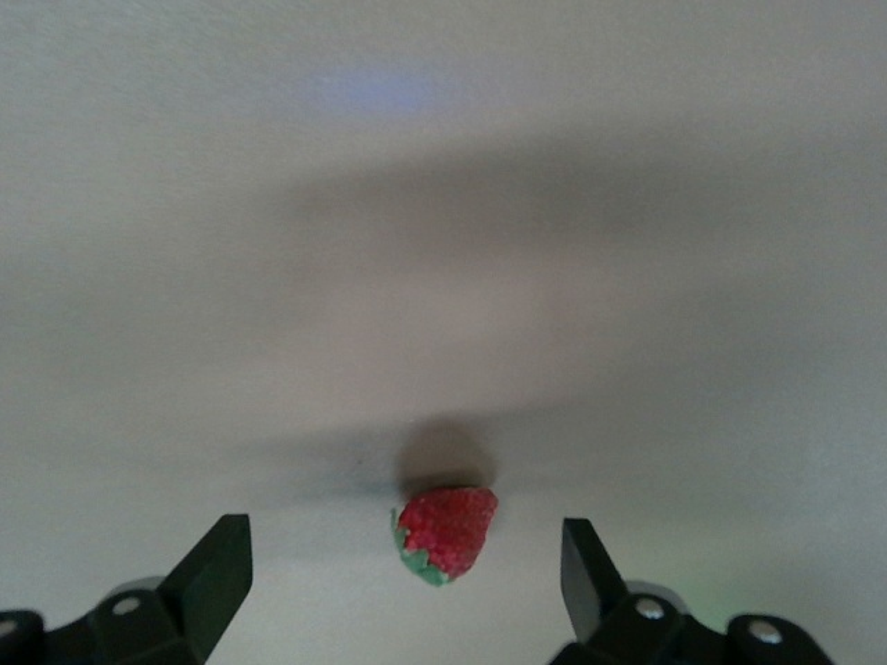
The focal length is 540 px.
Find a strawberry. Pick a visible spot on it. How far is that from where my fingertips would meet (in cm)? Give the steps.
Where the fingertips would meet: pixel (411, 529), depth ≈ 16.4 cm
Strawberry: pixel (441, 527), depth ≈ 17.2 cm
Ahead = object depth - fingertip depth = 17.2 - 16.4 = 0.8 cm
Right of the fingertips ≈ 0.9 cm
Down from the fingertips ≈ 0.2 cm
Distance = √(ahead² + right² + down²) = √(0.8² + 0.9² + 0.2²) = 1.2 cm
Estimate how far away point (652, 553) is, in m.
0.21
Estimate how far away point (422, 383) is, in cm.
17.0
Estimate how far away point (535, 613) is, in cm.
22.1
